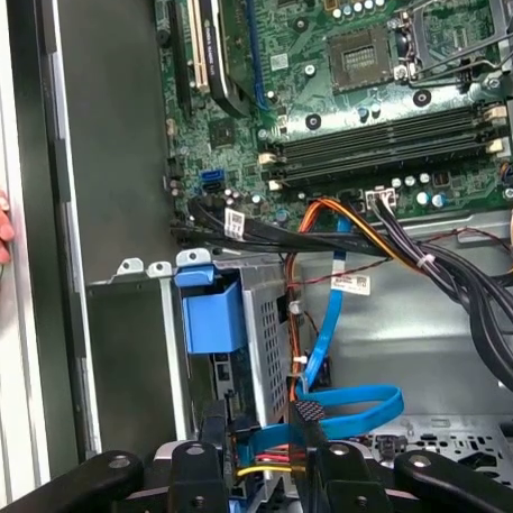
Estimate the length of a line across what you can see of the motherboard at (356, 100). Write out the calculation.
Physical size ~ 24.8 cm
Edge pixels: (165, 100), (505, 100)
Size in pixels = 505 - 165 = 340 px
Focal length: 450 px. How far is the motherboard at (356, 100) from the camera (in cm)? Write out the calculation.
Depth = focal length * physical size / size in pixels = 450 * 24.8 / 340 = 32.8 cm
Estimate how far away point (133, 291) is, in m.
0.298
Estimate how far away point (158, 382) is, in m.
0.309
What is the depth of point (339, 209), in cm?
28.0
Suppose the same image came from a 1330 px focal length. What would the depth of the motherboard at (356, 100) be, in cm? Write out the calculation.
Depth = focal length * physical size / size in pixels = 1330 * 24.8 / 340 = 97.0 cm
